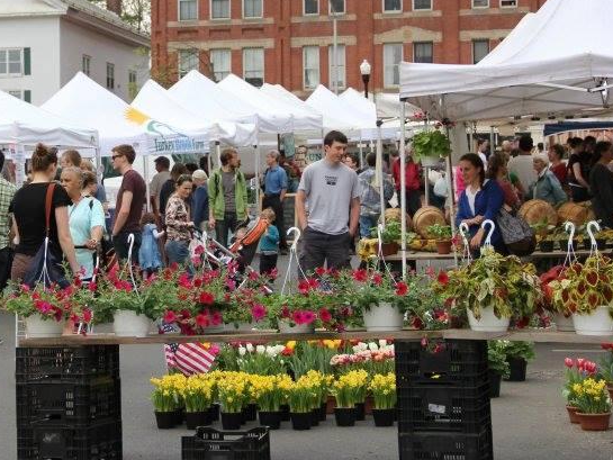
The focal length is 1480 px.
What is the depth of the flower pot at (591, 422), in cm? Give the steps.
Edge pixels: (576, 420), (610, 421)
True size ≈ 23.3 cm
Size in the image = √((610 − 576)² + (421 − 420)²) = 34 px
Distance from the camera = focal length × true size / size in the image = 1480 × 23.3 / 34 = 1014.2 cm
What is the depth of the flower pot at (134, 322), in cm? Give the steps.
Edge pixels: (112, 323), (150, 323)
True size ≈ 22.5 cm
Size in the image = 150 − 112 = 38 px
Distance from the camera = focal length × true size / size in the image = 1480 × 22.5 / 38 = 876.3 cm
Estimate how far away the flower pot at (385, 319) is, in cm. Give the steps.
Edge pixels: (363, 317), (403, 317)
True size ≈ 23.0 cm
Size in the image = 403 − 363 = 40 px
Distance from the camera = focal length × true size / size in the image = 1480 × 23.0 / 40 = 851.0 cm
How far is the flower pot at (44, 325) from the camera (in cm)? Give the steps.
Edge pixels: (24, 327), (63, 327)
True size ≈ 23.2 cm
Size in the image = 63 − 24 = 39 px
Distance from the camera = focal length × true size / size in the image = 1480 × 23.2 / 39 = 880.4 cm
